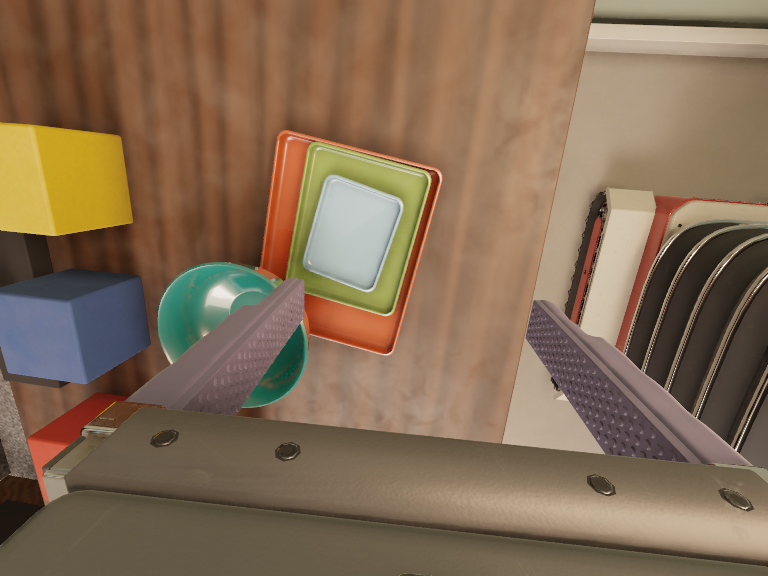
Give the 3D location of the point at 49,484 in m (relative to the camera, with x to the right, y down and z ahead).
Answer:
(-0.068, 0.040, 0.073)

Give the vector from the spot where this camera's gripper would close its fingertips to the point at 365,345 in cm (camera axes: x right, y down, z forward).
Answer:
(-3.8, 5.2, 19.2)

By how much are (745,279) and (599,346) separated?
691mm

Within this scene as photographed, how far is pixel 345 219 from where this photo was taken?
357 mm

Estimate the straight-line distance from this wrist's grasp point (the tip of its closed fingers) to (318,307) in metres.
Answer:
0.212

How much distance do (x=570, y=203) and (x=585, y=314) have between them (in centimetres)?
31.6

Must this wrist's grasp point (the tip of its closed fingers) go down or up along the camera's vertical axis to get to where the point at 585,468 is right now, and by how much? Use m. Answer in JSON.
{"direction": "down", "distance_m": 0.023}

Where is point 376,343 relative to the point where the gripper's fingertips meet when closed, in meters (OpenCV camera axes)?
(-0.026, 0.050, 0.195)

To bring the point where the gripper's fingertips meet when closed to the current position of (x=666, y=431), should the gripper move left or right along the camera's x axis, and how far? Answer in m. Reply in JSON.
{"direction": "right", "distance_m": 0.060}

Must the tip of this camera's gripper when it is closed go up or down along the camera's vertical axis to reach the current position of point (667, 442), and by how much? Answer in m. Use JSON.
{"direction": "down", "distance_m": 0.030}

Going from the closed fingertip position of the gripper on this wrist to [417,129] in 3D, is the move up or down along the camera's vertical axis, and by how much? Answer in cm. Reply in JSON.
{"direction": "up", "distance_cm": 15.9}

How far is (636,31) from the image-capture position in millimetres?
813

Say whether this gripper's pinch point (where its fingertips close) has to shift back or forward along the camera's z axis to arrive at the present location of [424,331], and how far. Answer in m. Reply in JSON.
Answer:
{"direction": "forward", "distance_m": 0.187}

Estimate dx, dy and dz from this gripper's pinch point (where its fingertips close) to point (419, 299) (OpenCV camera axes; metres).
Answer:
(0.020, 0.000, 0.177)

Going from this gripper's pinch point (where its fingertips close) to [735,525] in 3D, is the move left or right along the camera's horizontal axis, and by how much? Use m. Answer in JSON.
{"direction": "right", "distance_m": 0.041}

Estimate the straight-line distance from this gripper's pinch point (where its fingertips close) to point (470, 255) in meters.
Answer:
0.176

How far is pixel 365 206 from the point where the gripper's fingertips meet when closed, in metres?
0.174

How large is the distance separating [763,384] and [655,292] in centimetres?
31.2

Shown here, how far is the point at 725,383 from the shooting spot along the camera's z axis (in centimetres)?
59.5

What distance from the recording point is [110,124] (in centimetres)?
37.0
